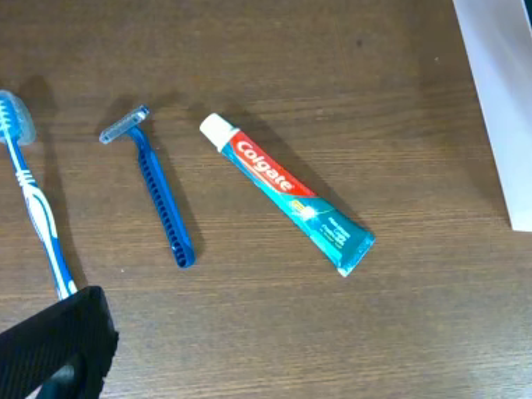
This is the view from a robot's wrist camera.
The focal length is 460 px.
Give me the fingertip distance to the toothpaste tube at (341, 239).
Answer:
0.221 m
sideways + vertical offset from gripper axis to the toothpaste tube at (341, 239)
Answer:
0.005 m to the right; 0.122 m down
